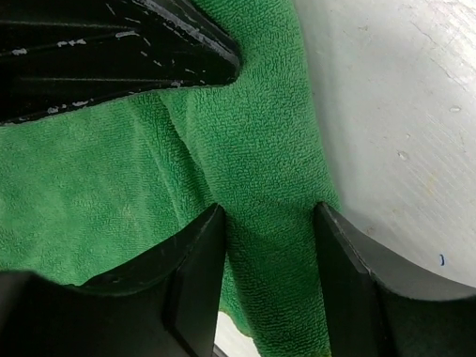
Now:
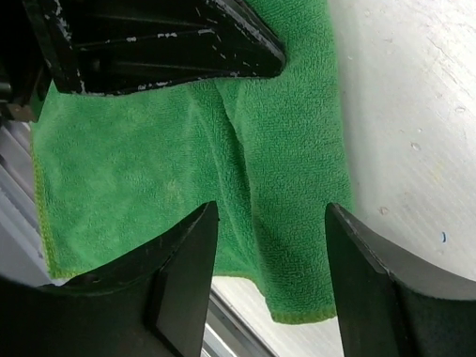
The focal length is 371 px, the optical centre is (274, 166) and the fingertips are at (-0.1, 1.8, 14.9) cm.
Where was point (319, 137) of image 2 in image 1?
[295, 156]
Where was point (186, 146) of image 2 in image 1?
[136, 167]
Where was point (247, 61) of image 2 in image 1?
[190, 67]
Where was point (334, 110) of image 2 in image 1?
[309, 119]
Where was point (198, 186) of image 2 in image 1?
[154, 213]
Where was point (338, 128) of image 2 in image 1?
[316, 139]
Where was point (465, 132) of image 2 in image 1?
[462, 137]
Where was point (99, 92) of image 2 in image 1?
out of view
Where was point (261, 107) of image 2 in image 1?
[218, 125]
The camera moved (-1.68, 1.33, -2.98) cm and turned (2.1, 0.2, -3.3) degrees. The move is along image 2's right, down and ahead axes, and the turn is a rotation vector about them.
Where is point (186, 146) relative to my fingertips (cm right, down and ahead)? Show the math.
Same point in image 1: (136, 167)
Lens distortion: small
Corrected for the turn = (136, 167) rotated by (-2.1, -0.2, 3.3) degrees = (134, 173)
Parallax in x = 134 - 186 = -52 px
Pixels from centre = 134 - 274 = -140 px
Depth = (focal length · move right - pixels from centre · move ahead) / parallax = (371 · (-1.68) - (-140) · (-2.98)) / (-52) = (-623.28 - 417.2) / (-52) = -1040.48 / (-52) = 20.0 cm
Right of the camera = (x - centre x) · depth / focal length = (186 - 274) · 20.0 / 371 = -4.7 cm
Down from the camera = (y - centre y) · depth / focal length = (146 - 166) · 20.0 / 371 = -1.1 cm
Offset = (right, down, depth) - fingertips = (-4.7, -1.1, 20.0) - (-0.1, 1.8, 14.9) = (-4.6, -2.9, 5.1) cm
Between the fingers? no
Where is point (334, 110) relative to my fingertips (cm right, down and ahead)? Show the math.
Same point in image 1: (309, 119)
Lens distortion: small
Corrected for the turn = (309, 119) rotated by (-2.1, -0.2, 3.3) degrees = (310, 135)
Parallax in y = 135 - 110 = 25 px
Pixels from centre = 135 - 166 = -31 px
Depth = (focal length · move down - pixels from centre · move ahead) / parallax = (371 · 1.33 - (-31) · (-2.98)) / 25 = (493.43 - 92.38) / 25 = 401.05 / 25 = 16.0 cm
Right of the camera = (x - centre x) · depth / focal length = (334 - 274) · 16.0 / 371 = 2.6 cm
Down from the camera = (y - centre y) · depth / focal length = (110 - 166) · 16.0 / 371 = -2.4 cm
Offset = (right, down, depth) - fingertips = (2.6, -2.4, 16.0) - (-0.1, 1.8, 14.9) = (2.7, -4.2, 1.1) cm
Between the fingers? no
